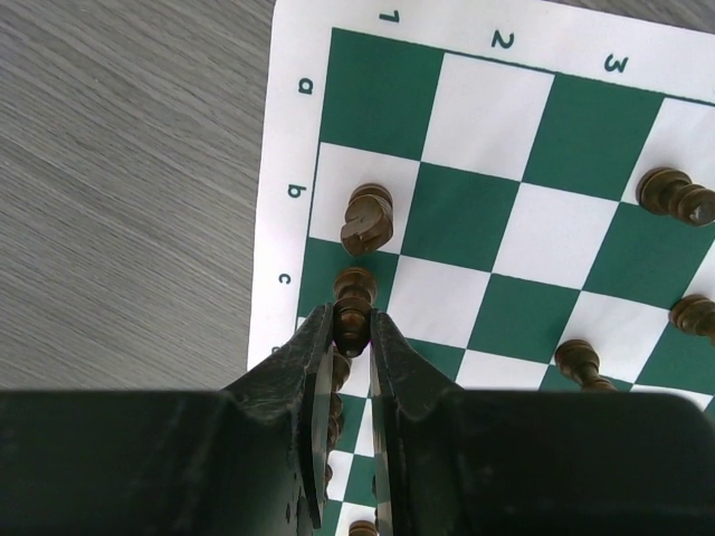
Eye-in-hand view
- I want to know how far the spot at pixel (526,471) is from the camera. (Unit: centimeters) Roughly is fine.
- 3 cm
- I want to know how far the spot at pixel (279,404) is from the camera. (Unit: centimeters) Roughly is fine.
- 7 cm
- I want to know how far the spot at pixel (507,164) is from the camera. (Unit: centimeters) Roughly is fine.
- 15 cm
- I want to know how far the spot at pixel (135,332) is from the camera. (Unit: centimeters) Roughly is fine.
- 20 cm
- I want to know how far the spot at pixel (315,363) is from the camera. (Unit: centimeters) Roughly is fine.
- 10 cm
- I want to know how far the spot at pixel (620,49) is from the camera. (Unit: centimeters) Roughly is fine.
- 14 cm
